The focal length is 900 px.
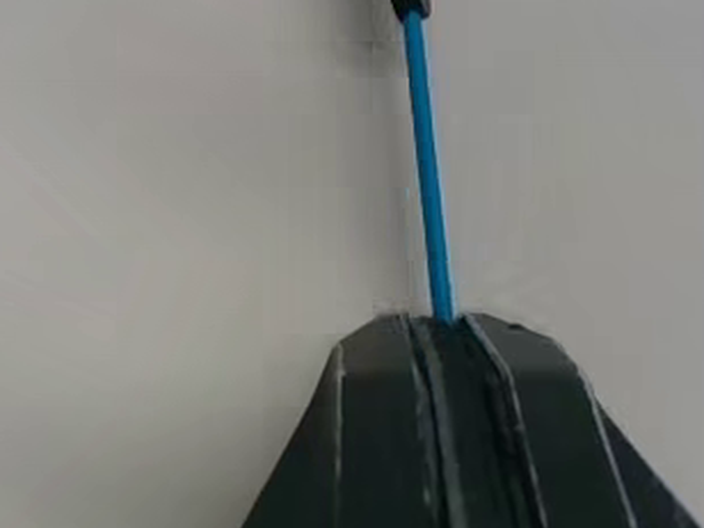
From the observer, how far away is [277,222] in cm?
10.5

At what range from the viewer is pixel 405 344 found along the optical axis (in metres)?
0.08

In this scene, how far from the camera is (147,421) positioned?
9.5 cm

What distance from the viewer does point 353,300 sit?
0.331 feet

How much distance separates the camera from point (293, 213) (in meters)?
0.10

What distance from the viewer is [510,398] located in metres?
0.07

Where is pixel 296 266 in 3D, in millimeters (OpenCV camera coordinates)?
(-7, 0, 103)

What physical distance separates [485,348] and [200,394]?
35mm

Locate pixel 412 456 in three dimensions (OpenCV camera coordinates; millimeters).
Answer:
(4, 14, 64)

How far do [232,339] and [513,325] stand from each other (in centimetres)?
3.4

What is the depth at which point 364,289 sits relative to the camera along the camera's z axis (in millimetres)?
102

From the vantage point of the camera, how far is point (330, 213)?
105 mm

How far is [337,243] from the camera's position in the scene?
104 millimetres

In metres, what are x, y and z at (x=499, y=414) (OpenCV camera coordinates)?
(0.011, 0.012, 0.068)
